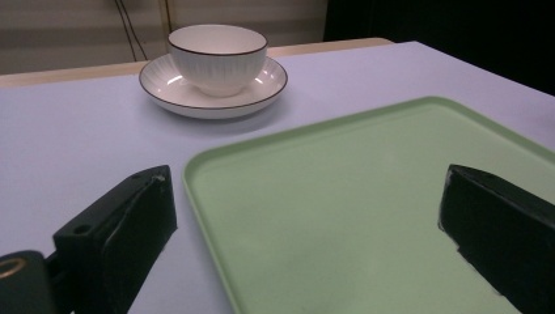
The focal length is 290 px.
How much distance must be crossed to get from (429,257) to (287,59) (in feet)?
1.257

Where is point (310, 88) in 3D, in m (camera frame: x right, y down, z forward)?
(0.049, -0.101, 0.417)

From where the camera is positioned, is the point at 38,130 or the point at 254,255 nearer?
the point at 254,255

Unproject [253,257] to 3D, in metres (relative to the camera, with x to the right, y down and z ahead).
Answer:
(-0.017, 0.070, 0.200)

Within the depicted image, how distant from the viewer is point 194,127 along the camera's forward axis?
315 millimetres

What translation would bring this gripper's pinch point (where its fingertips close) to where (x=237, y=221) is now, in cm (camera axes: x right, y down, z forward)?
(-4.1, 4.3, 10.8)

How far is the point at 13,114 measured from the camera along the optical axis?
0.987ft

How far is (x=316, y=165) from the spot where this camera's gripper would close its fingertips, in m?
0.169

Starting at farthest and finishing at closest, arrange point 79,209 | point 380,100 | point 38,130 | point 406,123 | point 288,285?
point 380,100, point 406,123, point 38,130, point 79,209, point 288,285

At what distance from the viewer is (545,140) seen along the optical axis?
36.7 cm

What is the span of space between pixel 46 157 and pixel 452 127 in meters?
0.450

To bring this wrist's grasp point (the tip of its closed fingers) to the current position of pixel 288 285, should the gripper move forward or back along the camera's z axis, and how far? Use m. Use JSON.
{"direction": "forward", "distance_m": 0.073}

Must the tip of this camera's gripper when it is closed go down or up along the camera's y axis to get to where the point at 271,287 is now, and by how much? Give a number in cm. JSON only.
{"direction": "down", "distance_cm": 7.7}

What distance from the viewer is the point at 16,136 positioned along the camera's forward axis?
0.274m

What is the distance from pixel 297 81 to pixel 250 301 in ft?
1.073

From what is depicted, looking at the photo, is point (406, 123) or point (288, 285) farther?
point (406, 123)

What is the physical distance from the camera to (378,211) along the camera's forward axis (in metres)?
0.243

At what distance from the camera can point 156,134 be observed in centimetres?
30.0

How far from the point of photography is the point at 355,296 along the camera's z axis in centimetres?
18.6

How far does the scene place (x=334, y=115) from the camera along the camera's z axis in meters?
0.364

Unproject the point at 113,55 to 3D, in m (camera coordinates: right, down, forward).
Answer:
(-0.751, -0.465, 1.289)

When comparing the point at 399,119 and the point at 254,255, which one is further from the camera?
the point at 399,119

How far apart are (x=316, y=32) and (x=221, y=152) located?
65.43 inches

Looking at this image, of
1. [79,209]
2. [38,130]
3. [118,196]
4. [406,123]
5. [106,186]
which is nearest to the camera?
[118,196]

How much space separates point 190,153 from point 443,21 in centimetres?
103.6

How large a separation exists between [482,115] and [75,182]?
46.7 cm

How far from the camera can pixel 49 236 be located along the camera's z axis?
0.198 m
